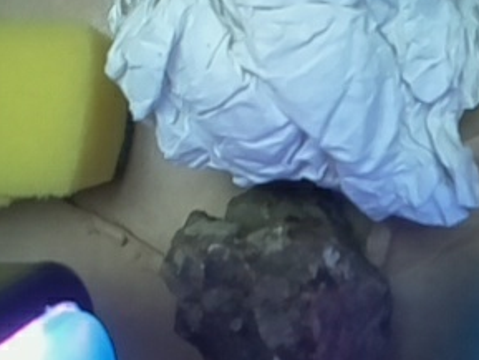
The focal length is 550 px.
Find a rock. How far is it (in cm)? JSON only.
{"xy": [282, 301], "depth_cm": 7.1}
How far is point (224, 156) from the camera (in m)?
0.075
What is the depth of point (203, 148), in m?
0.074
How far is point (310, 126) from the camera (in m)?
0.066
